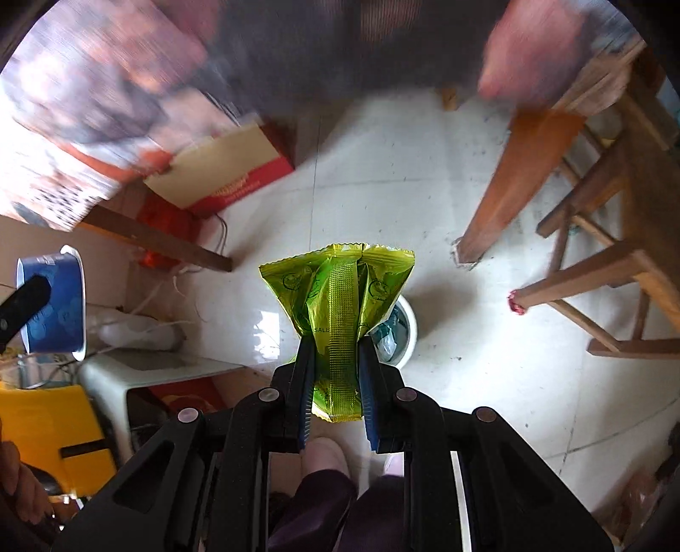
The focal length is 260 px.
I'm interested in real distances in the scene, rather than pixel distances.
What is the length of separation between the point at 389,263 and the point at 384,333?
42.8 cm

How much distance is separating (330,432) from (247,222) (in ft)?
2.088

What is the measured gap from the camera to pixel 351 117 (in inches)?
28.69

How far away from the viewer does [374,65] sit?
3.67 inches

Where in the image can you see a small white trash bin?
[405, 327]

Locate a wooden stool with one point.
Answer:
(616, 272)

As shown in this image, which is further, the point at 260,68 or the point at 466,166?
the point at 466,166

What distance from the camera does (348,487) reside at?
0.446 metres

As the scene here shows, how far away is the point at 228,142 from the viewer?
53.1cm

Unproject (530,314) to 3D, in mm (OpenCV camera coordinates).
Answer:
(477, 79, 496)

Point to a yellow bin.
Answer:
(46, 432)

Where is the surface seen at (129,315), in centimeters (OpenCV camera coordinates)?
(-61.0, 10.4, 60.8)

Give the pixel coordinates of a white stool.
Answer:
(140, 369)

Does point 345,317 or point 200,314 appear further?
point 200,314

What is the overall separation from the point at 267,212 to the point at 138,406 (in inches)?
24.36

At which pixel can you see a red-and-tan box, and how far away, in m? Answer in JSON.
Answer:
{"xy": [225, 170], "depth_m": 0.622}

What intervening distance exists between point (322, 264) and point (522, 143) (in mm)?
208

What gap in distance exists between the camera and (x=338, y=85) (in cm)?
10.8

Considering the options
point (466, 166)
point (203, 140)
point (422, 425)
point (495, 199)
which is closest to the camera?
point (422, 425)

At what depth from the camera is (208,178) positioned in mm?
625

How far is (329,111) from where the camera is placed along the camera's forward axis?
758 mm

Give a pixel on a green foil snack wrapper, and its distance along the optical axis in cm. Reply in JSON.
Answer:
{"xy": [337, 292], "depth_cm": 11.4}

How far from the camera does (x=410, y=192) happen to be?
0.632 m
